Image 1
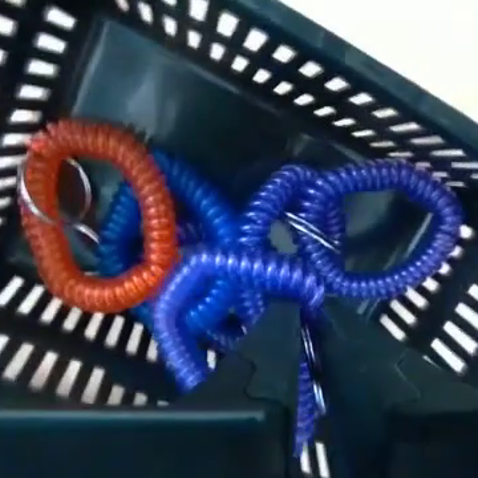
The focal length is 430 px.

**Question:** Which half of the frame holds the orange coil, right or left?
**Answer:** Left.

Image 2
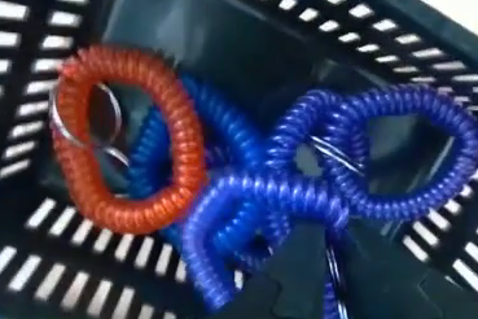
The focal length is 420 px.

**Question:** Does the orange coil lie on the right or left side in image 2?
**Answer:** Left.

